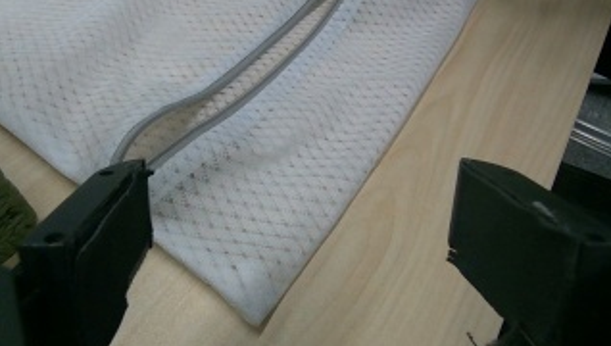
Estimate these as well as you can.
Which is nearer to us in this shot, the point at (273, 179) or the point at (383, 306)? Answer in JSON.
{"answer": "point at (383, 306)"}
Determine the additional camera distance of the point at (437, 24) over the point at (440, 273). Give it in inches. Answer in JSON.
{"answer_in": 3.9}
How far are the point at (440, 273) and the point at (273, 179) from each other in inches? Answer in JSON.
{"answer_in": 3.2}
Depth check: which is nearer the camera, the point at (350, 87) or the point at (513, 300)? Answer in JSON.
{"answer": "point at (513, 300)"}
camera to the point at (446, 197) distance pls
Give it in inches. Answer in JSON.
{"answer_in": 7.9}
what's the real distance the point at (446, 197) to the point at (437, 24)
Give it in inches. Answer in JSON.
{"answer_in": 5.3}
